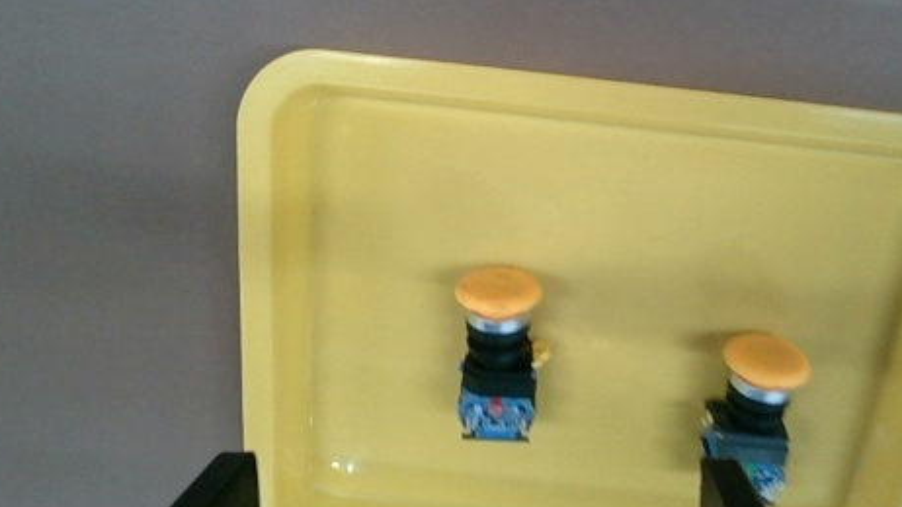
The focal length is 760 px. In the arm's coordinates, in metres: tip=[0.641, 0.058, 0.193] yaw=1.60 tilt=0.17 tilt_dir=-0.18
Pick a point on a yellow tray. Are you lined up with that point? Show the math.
Yellow tray: pixel (682, 219)
Going straight down, the gripper lands at: (524, 212)
Gap right in the image: about 0.073 m
Gap up in the image: about -0.003 m
Image right, in the arm's axes = (cos(yaw), sin(yaw)) = (cos(1.60), sin(1.60)) = (-0.029, 1.000)
Image up, in the arm's axes = (-sin(yaw), cos(yaw)) = (-1.000, -0.029)
Move = gap right * image right + gap up * image up = 0.073 * (-0.029, 1.000) + (-0.003) * (-1.000, -0.029) = (0.001, 0.073) m
Target = tip + move = (0.641, 0.058) + (0.001, 0.073) = (0.642, 0.131) m
Distance to move = sqrt(0.001^2 + 0.073^2) = 0.073 m
Lined up (within 0.02 m)? 0.073 >= 0.02, so no
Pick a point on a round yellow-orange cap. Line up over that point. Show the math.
Round yellow-orange cap: pixel (764, 359)
Going straight down, the gripper lands at: (524, 212)
Gap right in the image: about 0.110 m
Gap up in the image: about -0.064 m
Image right, in the arm's axes = (cos(yaw), sin(yaw)) = (cos(1.60), sin(1.60)) = (-0.029, 1.000)
Image up, in the arm's axes = (-sin(yaw), cos(yaw)) = (-1.000, -0.029)
Move = gap right * image right + gap up * image up = 0.110 * (-0.029, 1.000) + (-0.064) * (-1.000, -0.029) = (0.061, 0.112) m
Target = tip + move = (0.641, 0.058) + (0.061, 0.112) = (0.702, 0.170) m
Distance to move = sqrt(0.061^2 + 0.112^2) = 0.128 m
Already lined up (within 0.02 m)? 0.128 >= 0.02, so no
